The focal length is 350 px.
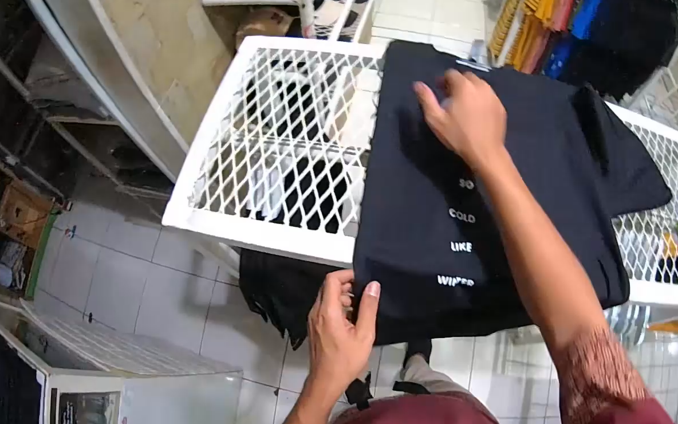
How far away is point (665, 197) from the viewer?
1.396 feet

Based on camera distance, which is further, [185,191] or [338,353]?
[185,191]

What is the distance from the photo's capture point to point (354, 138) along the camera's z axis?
518mm

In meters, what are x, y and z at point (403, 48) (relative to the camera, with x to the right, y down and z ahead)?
(0.104, -0.284, 0.559)

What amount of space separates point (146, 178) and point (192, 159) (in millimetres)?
677

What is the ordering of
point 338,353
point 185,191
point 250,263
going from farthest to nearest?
point 250,263 > point 185,191 > point 338,353

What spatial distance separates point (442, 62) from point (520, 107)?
15.5cm

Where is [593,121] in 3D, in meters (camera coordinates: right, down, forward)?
(0.415, -0.154, 0.458)

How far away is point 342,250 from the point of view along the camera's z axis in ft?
1.475

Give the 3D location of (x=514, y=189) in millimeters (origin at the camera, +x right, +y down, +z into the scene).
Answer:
(190, -25, 352)

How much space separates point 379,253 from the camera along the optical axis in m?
0.427

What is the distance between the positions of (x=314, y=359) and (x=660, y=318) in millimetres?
758

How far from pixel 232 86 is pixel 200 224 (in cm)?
25.2

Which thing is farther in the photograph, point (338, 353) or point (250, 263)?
point (250, 263)

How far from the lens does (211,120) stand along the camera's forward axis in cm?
53.8

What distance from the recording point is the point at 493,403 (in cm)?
123.7

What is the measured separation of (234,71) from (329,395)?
21.19 inches

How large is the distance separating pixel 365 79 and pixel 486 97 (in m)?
0.236

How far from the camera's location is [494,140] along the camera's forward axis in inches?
14.70

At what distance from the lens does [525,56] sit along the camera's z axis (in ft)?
5.226

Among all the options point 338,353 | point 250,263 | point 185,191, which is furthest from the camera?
point 250,263

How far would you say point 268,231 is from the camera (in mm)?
467
